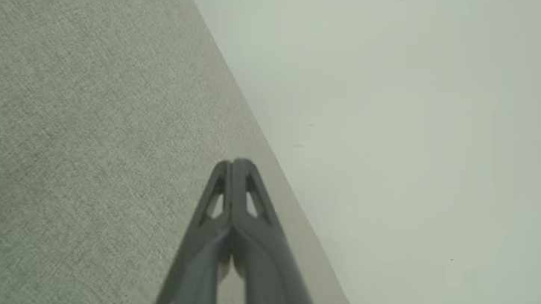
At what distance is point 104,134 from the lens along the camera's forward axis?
0.703 ft

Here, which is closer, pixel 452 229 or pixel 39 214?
pixel 39 214

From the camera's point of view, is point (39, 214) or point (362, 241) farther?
point (362, 241)

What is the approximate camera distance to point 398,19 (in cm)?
58.9

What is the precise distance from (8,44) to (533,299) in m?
1.122

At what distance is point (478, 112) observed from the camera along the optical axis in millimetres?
665

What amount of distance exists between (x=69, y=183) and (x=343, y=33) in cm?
51.8

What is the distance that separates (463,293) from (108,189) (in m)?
0.928

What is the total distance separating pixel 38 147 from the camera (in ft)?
0.547

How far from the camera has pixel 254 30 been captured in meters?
0.593

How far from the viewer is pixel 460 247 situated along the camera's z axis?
0.815 metres

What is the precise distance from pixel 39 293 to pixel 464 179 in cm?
75.2

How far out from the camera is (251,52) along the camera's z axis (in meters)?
0.611

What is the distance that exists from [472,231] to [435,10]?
1.539ft

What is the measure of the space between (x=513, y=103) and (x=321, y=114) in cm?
32.3

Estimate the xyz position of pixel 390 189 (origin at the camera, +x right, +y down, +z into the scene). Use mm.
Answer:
(237, 75, 743)

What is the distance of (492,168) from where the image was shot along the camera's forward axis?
721 millimetres

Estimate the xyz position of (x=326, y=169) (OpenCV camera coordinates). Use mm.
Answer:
(108, 34, 721)

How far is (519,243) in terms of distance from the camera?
810 millimetres

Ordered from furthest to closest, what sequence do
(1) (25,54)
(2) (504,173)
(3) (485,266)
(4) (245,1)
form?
(3) (485,266) > (2) (504,173) > (4) (245,1) > (1) (25,54)

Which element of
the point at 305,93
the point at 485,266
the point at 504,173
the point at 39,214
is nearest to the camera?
the point at 39,214

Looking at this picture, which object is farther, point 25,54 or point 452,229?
point 452,229

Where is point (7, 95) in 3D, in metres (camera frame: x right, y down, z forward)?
(-0.126, -0.028, 0.160)
